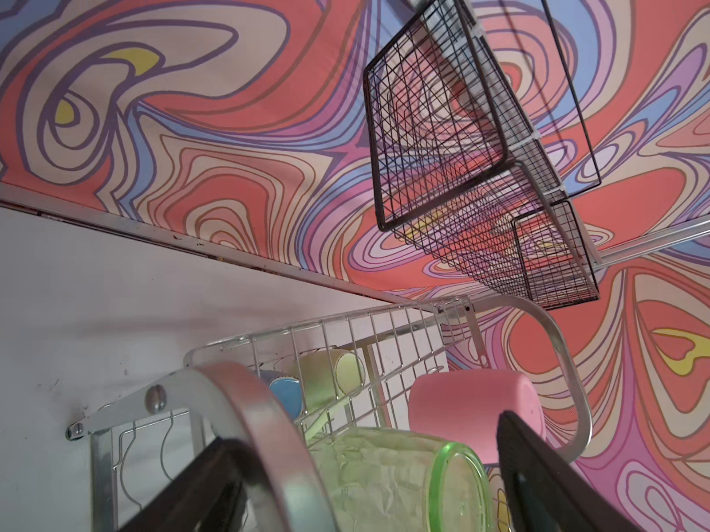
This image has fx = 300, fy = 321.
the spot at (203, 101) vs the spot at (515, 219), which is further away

spot at (515, 219)

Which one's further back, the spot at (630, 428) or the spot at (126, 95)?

spot at (630, 428)

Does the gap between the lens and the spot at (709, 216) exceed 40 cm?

yes

